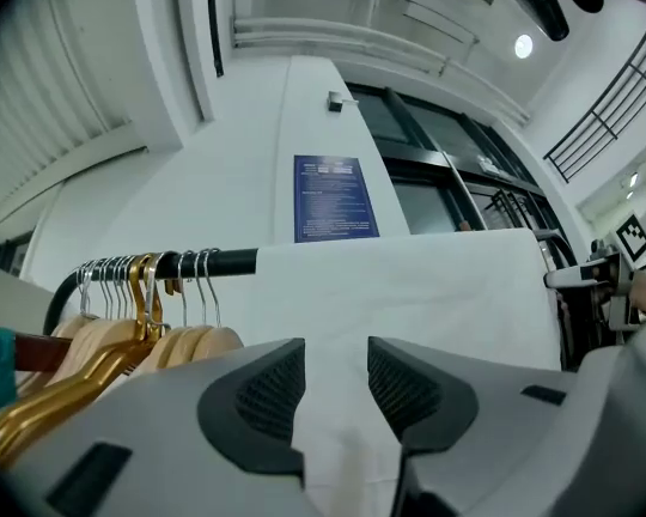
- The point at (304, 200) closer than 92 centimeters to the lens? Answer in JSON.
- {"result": true}
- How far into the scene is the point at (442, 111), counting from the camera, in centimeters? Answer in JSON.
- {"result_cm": 219.4}
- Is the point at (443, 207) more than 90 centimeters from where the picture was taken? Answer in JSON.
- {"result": true}
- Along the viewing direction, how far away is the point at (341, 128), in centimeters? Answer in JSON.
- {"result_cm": 86.8}
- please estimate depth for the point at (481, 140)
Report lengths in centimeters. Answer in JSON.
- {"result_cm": 197.8}
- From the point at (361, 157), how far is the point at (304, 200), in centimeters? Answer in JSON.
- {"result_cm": 40.0}
